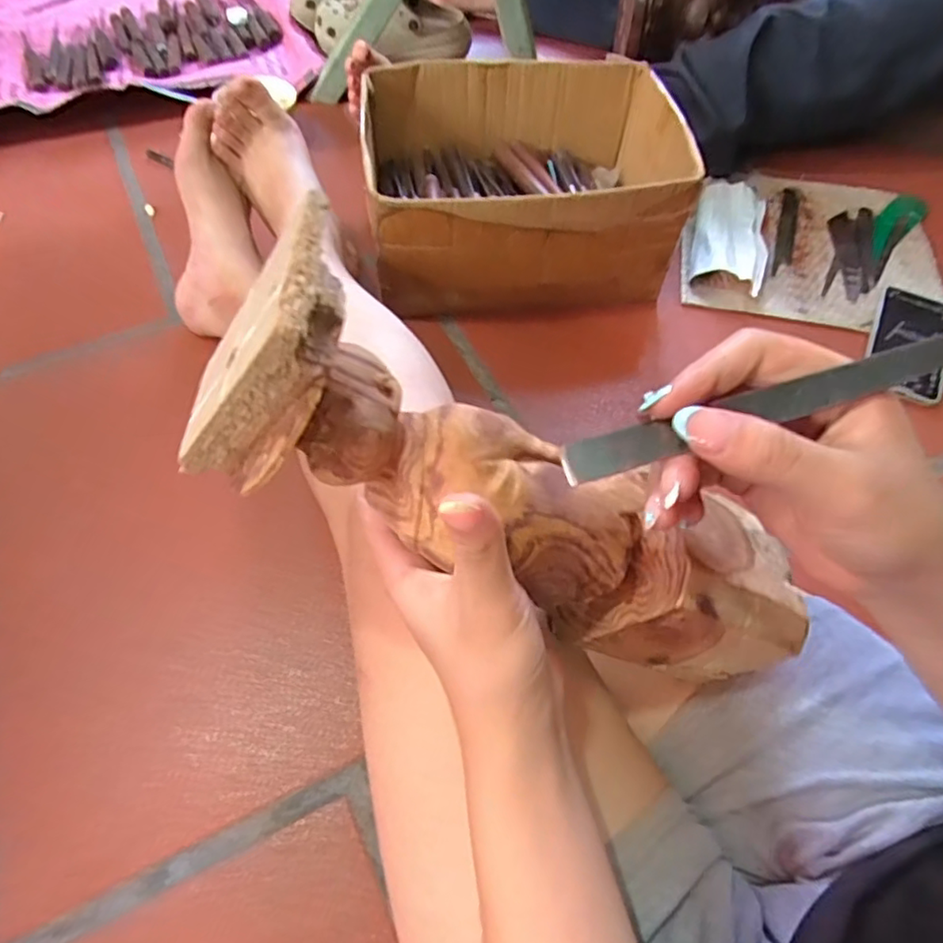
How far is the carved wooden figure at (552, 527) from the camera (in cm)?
26.5
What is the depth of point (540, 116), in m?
0.61
